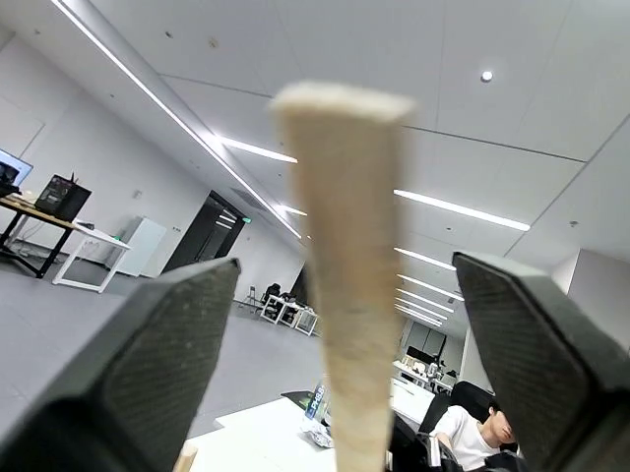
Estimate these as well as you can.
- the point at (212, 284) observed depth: 8 cm
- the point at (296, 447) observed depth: 85 cm
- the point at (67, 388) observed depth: 5 cm
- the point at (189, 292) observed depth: 7 cm
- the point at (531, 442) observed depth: 6 cm
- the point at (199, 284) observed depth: 7 cm
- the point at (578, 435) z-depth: 5 cm
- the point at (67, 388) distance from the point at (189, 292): 3 cm
